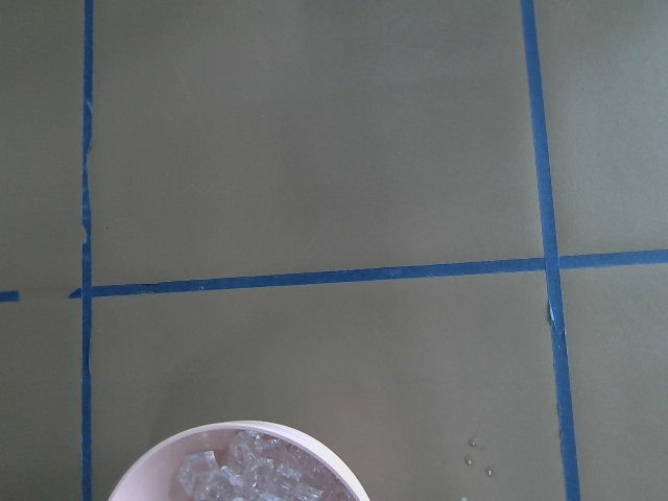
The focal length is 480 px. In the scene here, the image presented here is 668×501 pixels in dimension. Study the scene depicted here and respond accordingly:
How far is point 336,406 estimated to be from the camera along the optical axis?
0.395 m

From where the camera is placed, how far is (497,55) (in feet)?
1.299

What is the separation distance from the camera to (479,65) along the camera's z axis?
0.398 m

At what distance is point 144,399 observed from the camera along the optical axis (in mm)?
425

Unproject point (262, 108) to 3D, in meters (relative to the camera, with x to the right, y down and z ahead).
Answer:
(-0.065, -0.125, 0.429)

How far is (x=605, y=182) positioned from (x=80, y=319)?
0.464 m

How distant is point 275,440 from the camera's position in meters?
0.361

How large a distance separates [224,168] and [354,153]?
11.7 centimetres

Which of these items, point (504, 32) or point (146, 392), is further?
point (146, 392)

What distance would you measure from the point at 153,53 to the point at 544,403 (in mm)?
455

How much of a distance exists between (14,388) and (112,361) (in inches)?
4.11

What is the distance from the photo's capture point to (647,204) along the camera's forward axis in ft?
1.203

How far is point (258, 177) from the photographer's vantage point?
0.424 m

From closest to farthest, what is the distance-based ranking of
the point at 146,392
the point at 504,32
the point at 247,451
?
the point at 247,451
the point at 504,32
the point at 146,392

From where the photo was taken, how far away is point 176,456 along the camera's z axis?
35.2 cm

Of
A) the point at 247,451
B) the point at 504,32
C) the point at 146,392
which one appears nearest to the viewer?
the point at 247,451

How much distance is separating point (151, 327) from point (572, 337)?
350 millimetres

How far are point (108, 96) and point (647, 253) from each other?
1.592 feet

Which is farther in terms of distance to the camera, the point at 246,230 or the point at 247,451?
the point at 246,230

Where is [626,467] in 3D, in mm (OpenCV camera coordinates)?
(215, 161, 354)

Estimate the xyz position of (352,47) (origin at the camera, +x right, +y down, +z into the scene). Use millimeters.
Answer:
(15, -175, 419)

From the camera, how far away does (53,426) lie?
0.438 meters
